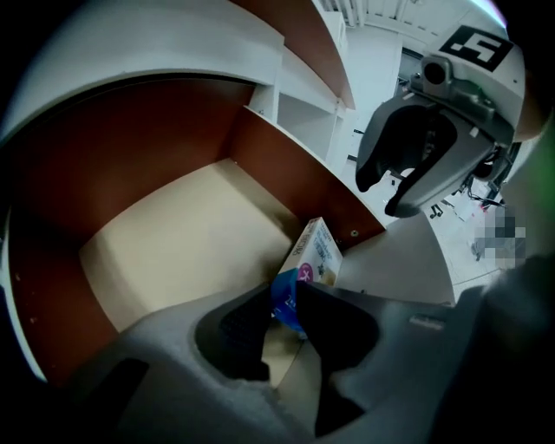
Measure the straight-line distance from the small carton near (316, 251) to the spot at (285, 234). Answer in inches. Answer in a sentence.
As the crow flies, the small carton near (316, 251) to the spot at (285, 234) is 2.4 inches.
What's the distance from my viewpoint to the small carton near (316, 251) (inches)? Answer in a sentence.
Measured from the camera, the small carton near (316, 251) is 6.3 inches away.
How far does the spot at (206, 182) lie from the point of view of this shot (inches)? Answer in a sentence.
The estimated depth of the spot at (206, 182) from the camera is 7.1 inches.
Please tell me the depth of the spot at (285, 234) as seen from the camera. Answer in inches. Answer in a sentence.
The depth of the spot at (285, 234) is 8.0 inches.
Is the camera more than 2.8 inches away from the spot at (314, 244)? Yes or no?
Yes
